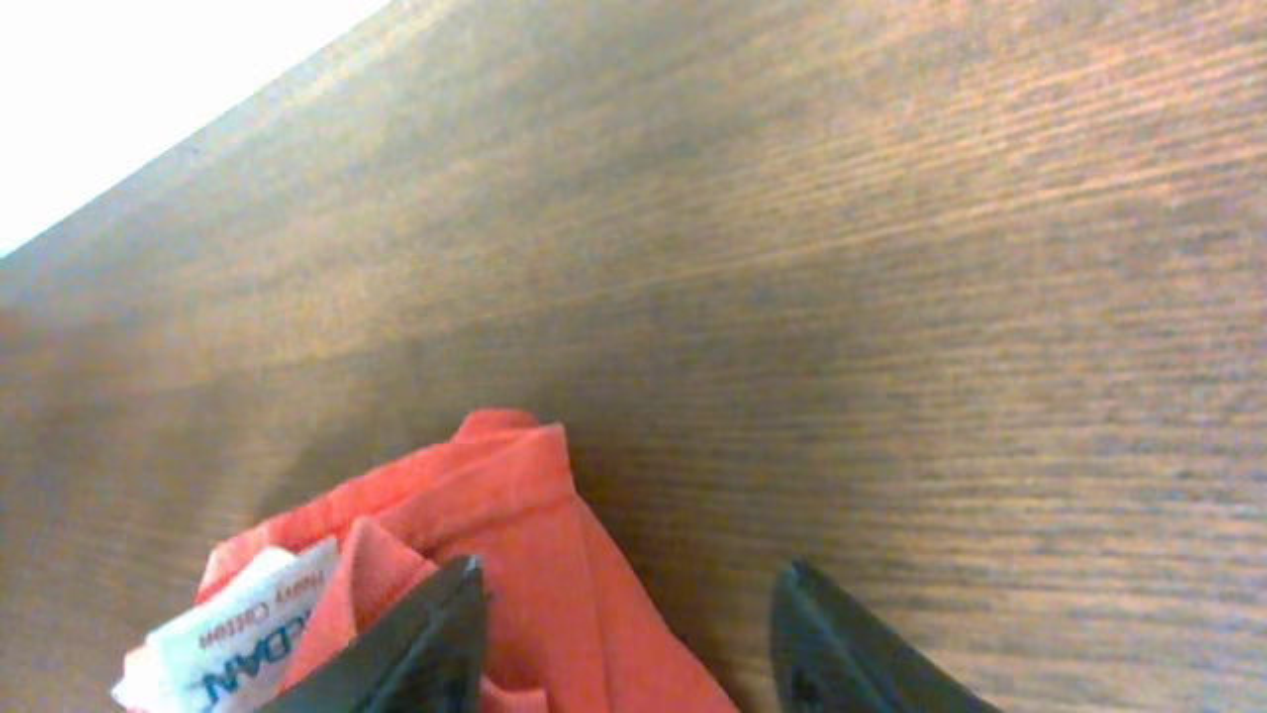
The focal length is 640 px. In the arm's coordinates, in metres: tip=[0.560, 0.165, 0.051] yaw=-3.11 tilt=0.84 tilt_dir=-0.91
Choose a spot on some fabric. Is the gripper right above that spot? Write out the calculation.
Fabric: at (472, 498)
Going straight down, the gripper lands at: (770, 559)
Offset right in the image ≈ -0.048 m
Offset up in the image ≈ 0.014 m
Image right, in the arm's axes = (cos(yaw), sin(yaw)) = (cos(-3.11), sin(-3.11)) = (-1.000, -0.032)
Image up, in the arm's axes = (-sin(yaw), cos(yaw)) = (0.032, -1.000)
Move = offset right * image right + offset up * image up = -0.048 * (-1.000, -0.032) + 0.014 * (0.032, -1.000) = (0.048, -0.012) m
Goal = tip + move = (0.560, 0.165) + (0.048, -0.012) = (0.608, 0.153) m
Distance to move = sqrt(0.048^2 + (-0.012)^2) = 0.049 m
Lined up (within 0.02 m)? 0.049 >= 0.02, so no
